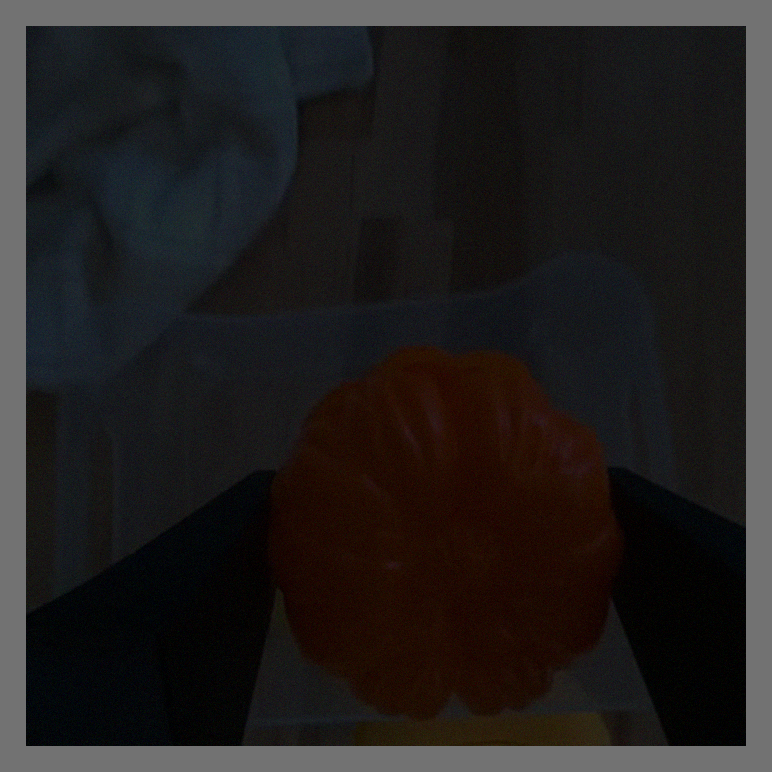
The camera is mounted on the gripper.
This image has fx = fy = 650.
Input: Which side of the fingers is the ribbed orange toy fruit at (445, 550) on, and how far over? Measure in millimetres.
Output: 2 millimeters left, roughly.
